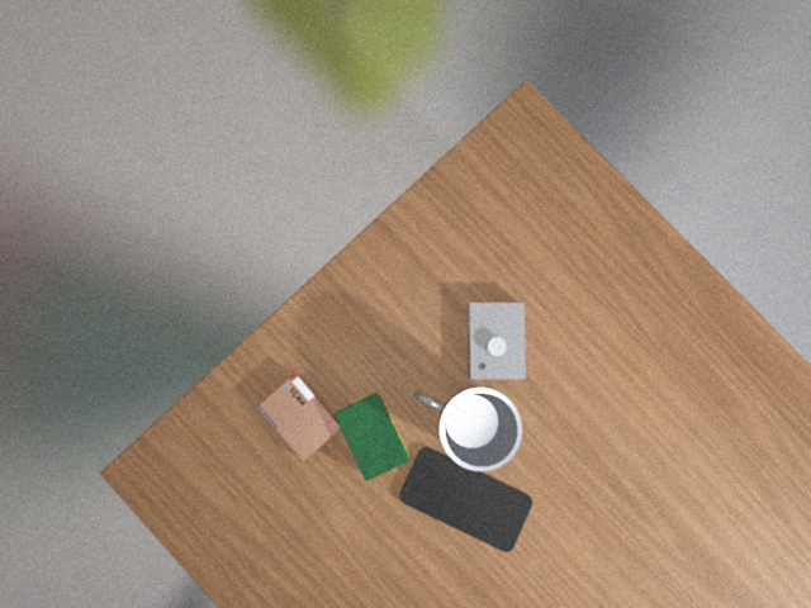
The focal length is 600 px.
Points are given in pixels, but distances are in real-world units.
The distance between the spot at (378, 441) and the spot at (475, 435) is 0.13 m.
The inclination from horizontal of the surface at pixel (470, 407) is 0°.
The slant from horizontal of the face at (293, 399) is 0°.
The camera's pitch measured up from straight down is 5°.
